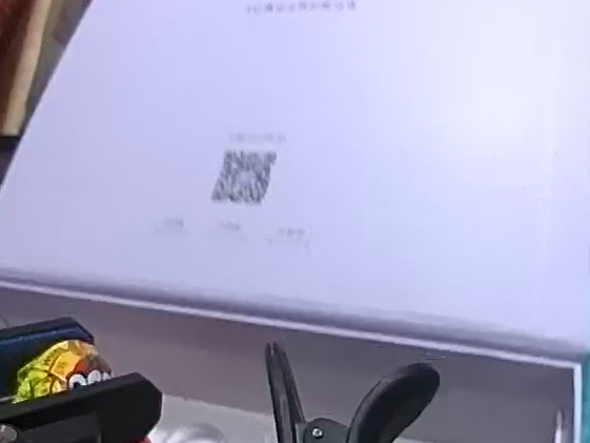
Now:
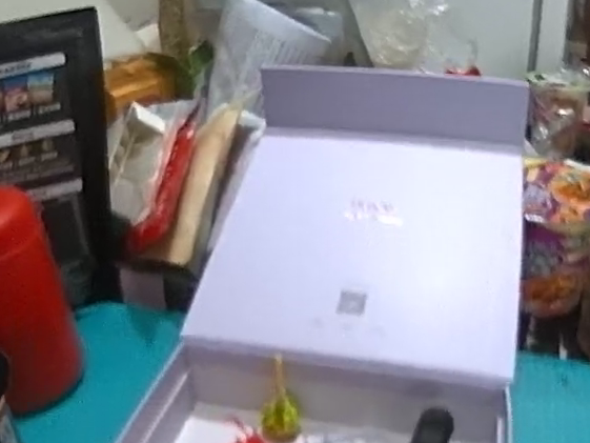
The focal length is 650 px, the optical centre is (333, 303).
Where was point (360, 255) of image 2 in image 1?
[277, 76]
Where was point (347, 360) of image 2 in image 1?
[229, 303]
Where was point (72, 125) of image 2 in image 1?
out of view
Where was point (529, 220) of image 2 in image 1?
out of view
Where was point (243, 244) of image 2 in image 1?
[81, 88]
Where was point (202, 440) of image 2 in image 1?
hidden
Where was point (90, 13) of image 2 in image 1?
out of view
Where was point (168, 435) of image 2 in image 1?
out of view
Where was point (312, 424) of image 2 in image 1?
[206, 409]
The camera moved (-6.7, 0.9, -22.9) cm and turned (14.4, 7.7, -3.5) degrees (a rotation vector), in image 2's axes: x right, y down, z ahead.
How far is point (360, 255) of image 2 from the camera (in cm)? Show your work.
Same point in image 1: (277, 76)
Lens distortion: too large to triangulate
Estimated depth ≈ 45.4 cm
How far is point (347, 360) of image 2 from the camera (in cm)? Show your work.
Same point in image 1: (229, 303)
Lens distortion: small
Without the rotation = (229, 303) rotated by (-14.4, -7.7, 3.5) degrees = (127, 463)
Disparity in x = 127 − 347 = -220 px
Pixels from centre = 127 − 333 = -206 px
Depth = (focal length × move right − pixels from centre × move ahead) / disparity = (650 × (-6.7) − (-206) × (-22.9)) / (-220) = (-4355 − 4717.4) / (-220) = -9072.4 / (-220) = 41.2 cm
